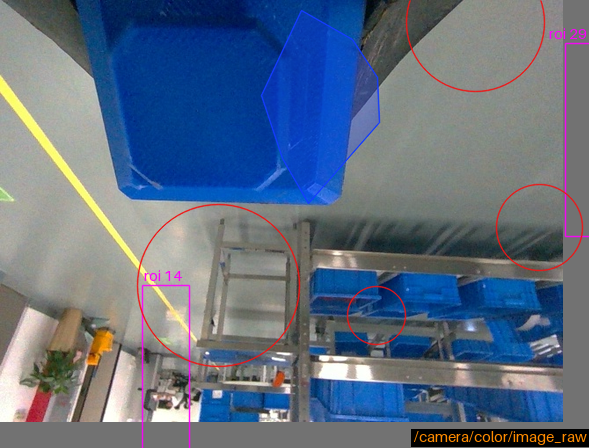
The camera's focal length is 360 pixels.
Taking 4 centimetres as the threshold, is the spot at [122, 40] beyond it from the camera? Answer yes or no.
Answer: Yes.
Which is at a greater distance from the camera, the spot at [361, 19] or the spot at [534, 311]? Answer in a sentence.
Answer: In this photo, of the spot at [361, 19] and the spot at [534, 311], the more distant one is the spot at [534, 311].
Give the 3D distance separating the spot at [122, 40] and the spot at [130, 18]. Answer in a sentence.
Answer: The vector from the spot at [122, 40] to the spot at [130, 18] has a length of 0.4 centimetres.
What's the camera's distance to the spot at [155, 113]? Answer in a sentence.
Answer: The camera sees the spot at [155, 113] at a depth of 6.4 centimetres.
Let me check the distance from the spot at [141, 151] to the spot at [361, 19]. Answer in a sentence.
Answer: The straight-line distance between the spot at [141, 151] and the spot at [361, 19] is 4.6 centimetres.
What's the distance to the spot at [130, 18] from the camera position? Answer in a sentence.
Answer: The distance between the lens and the spot at [130, 18] is 6.1 centimetres.
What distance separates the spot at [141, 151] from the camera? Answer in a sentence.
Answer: From the viewpoint of this photo, the spot at [141, 151] is 6.6 centimetres away.
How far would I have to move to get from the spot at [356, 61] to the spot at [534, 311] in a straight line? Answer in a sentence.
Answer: The distance separating the spot at [356, 61] and the spot at [534, 311] is roughly 267.1 centimetres.
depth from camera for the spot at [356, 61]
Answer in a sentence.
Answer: The spot at [356, 61] appears at a camera distance of 6.4 centimetres.
